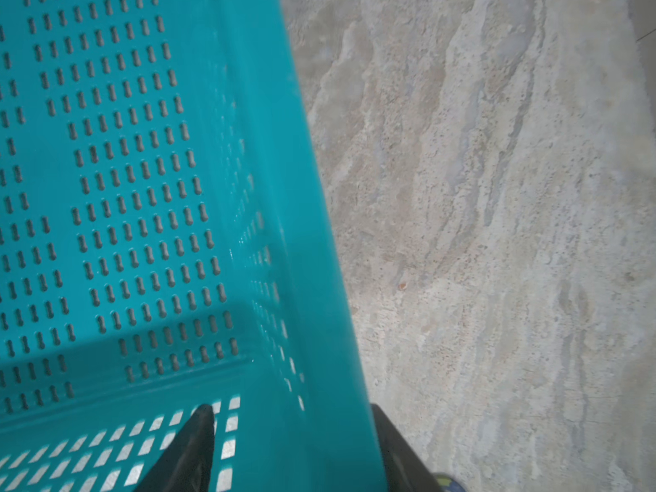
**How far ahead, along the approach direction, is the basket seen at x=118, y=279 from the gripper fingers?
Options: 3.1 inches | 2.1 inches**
3.1 inches

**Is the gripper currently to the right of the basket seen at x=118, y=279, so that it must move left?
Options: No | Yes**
Yes

